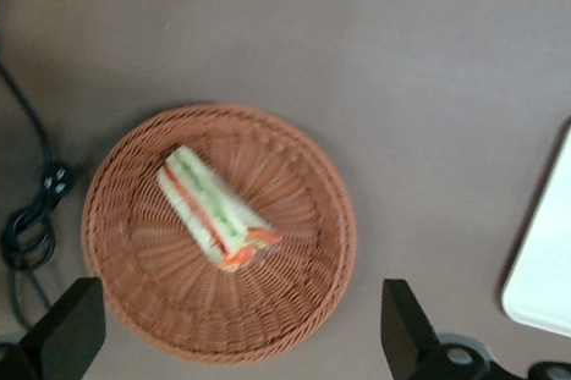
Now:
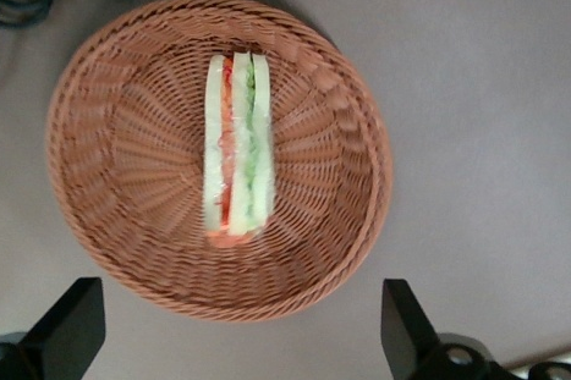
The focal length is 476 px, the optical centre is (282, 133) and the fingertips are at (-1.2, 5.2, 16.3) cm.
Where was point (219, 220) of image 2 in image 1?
[220, 253]
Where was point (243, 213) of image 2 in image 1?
[230, 236]
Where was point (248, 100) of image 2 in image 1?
[191, 176]
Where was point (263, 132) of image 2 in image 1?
[211, 185]
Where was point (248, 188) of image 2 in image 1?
[224, 221]
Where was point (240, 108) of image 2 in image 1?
[189, 184]
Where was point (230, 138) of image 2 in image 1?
[196, 205]
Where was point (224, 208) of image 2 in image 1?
[218, 244]
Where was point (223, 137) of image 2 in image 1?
[191, 209]
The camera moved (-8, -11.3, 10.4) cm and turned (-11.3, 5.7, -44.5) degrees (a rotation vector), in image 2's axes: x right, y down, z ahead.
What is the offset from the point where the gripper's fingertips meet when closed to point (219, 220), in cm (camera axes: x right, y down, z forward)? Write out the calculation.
Same point in image 1: (220, 253)
Lens distortion: small
With the camera's turn undone = (220, 253) rotated by (11.3, -5.7, 44.5) degrees = (144, 72)
Parallax in y = 72 - 220 = -148 px
Pixels from centre = 72 - 133 = -61 px
Depth = (focal length * move down - pixels from centre * move ahead) / parallax = (476 * (-11.3) - (-61) * 10.4) / (-148) = (-5378.8 - (-634.4)) / (-148) = -4744.4 / (-148) = 32.1 cm
Right of the camera = (x - centre x) * depth / focal length = (219 - 282) * 32.1 / 476 = -4.2 cm
Down from the camera = (y - centre y) * depth / focal length = (220 - 133) * 32.1 / 476 = 5.9 cm
Offset = (right, down, depth) - fingertips = (-4.2, 5.9, 32.1) - (-1.2, 5.2, 16.3) = (-3.0, 0.7, 15.8) cm
Between the fingers? no
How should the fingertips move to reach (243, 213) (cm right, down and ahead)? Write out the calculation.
Same point in image 1: (230, 236)
Lens distortion: small
With the camera's turn undone = (230, 236) rotated by (11.3, -5.7, 44.5) degrees = (163, 67)
Parallax in y = 67 - 213 = -146 px
Pixels from centre = 67 - 133 = -66 px
Depth = (focal length * move down - pixels from centre * move ahead) / parallax = (476 * (-11.3) - (-66) * 10.4) / (-146) = (-5378.8 - (-686.4)) / (-146) = -4692.4 / (-146) = 32.1 cm
Right of the camera = (x - centre x) * depth / focal length = (243 - 282) * 32.1 / 476 = -2.6 cm
Down from the camera = (y - centre y) * depth / focal length = (213 - 133) * 32.1 / 476 = 5.4 cm
Offset = (right, down, depth) - fingertips = (-2.6, 5.4, 32.1) - (-1.2, 5.2, 16.3) = (-1.4, 0.2, 15.8) cm
Between the fingers? no
